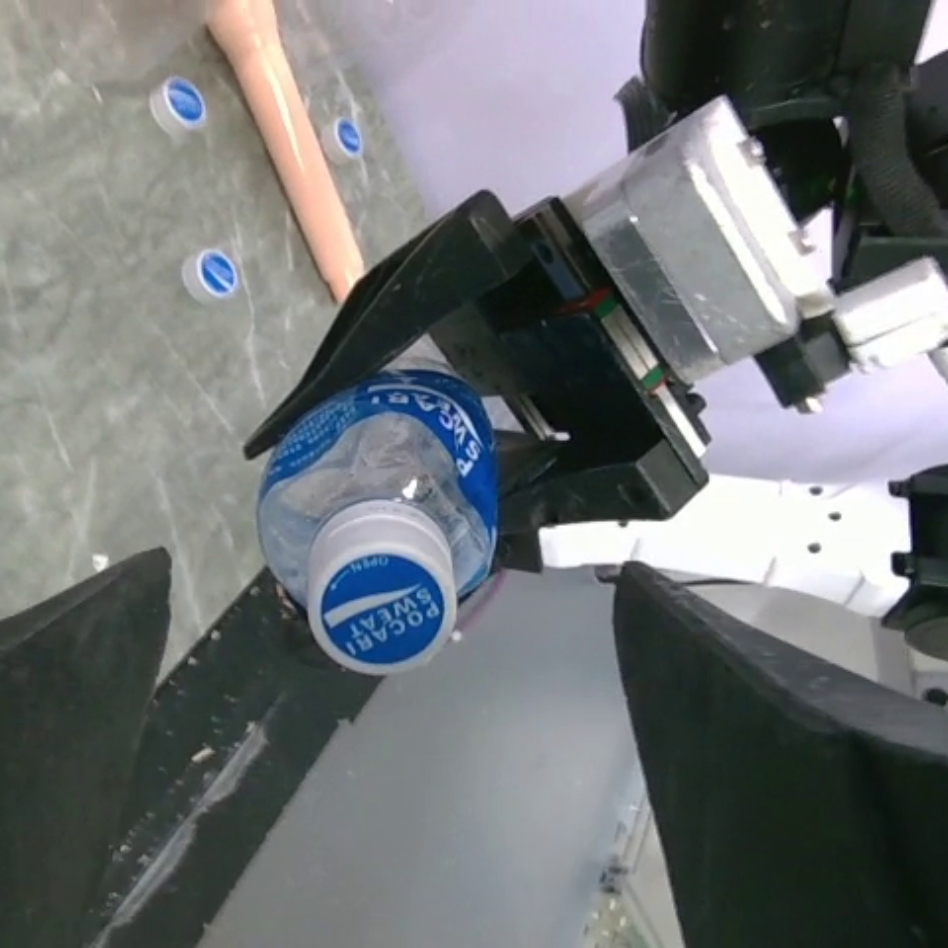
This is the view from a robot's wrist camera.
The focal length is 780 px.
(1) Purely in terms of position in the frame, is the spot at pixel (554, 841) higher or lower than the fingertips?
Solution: lower
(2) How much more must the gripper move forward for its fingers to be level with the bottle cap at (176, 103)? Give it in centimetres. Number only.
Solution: 38.4
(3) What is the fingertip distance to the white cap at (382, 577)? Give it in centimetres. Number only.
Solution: 0.3
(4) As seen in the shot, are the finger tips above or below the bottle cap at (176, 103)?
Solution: below
